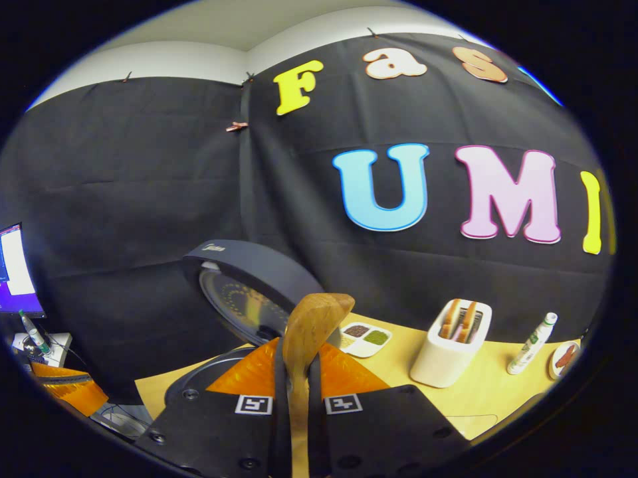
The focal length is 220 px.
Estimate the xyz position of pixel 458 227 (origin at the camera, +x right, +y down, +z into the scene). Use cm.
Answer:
(44.3, -4.4, 57.1)

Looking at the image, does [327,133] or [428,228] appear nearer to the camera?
[428,228]

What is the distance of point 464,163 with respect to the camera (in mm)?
513

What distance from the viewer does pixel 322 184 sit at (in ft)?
2.649

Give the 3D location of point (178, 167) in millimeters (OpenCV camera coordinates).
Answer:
(-684, -414, 835)

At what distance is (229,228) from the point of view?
947 millimetres

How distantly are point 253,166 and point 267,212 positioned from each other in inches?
10.19

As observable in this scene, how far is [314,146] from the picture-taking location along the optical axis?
791 mm

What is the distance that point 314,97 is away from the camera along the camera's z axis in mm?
732

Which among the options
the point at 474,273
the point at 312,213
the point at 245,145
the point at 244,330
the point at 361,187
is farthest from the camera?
the point at 245,145

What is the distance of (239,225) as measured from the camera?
0.969m

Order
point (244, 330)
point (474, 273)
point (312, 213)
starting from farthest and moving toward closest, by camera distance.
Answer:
point (312, 213) > point (474, 273) > point (244, 330)

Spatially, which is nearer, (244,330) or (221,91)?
(244,330)

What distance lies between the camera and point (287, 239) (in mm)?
881

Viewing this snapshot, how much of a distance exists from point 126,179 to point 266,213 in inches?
29.53

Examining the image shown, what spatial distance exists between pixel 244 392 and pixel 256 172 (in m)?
0.958

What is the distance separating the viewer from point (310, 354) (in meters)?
0.100

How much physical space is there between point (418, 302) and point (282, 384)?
730 mm

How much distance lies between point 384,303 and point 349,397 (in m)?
0.754

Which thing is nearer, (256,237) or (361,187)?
(361,187)

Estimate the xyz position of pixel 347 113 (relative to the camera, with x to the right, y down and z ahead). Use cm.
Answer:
(12.3, -54.6, 68.6)

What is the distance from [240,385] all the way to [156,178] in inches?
43.42

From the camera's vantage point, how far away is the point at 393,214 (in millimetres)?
681
